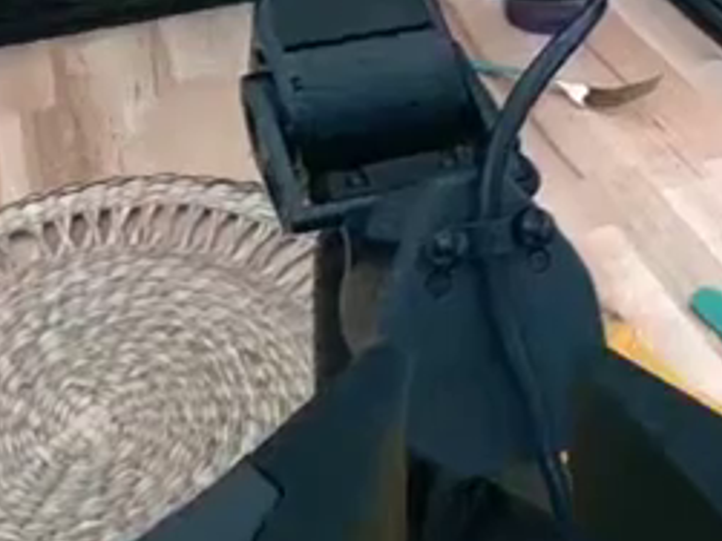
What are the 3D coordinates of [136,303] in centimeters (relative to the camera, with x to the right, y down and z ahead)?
(-12.5, 1.8, 52.8)

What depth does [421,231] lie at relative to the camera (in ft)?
0.788

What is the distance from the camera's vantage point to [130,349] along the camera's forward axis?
1.661ft

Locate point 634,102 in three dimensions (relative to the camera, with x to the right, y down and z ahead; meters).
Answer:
(0.197, -0.121, 0.661)

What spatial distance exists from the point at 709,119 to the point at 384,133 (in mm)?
421

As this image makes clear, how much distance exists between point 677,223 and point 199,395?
305 millimetres

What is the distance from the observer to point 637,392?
3.50 inches

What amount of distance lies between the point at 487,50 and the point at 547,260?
497 millimetres

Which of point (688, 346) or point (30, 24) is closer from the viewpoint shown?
point (688, 346)

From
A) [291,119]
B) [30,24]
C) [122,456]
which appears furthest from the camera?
[30,24]

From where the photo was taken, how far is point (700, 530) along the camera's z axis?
7.0 centimetres

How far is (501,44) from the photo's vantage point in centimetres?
71.7

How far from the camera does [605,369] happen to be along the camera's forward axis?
9.6 cm

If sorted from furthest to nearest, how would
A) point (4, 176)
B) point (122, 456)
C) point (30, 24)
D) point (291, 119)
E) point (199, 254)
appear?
point (30, 24) → point (4, 176) → point (199, 254) → point (122, 456) → point (291, 119)

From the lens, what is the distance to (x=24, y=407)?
48.1 centimetres

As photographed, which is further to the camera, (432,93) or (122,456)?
(122,456)

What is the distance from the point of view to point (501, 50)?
71.0cm

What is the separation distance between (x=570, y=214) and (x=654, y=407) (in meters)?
0.505

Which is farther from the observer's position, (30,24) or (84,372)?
(30,24)

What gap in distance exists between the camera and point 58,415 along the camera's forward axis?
0.477m

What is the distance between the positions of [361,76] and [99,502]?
0.829ft

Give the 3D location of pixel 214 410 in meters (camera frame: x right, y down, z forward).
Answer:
(-0.073, 0.070, 0.478)

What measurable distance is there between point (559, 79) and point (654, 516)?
0.638 metres
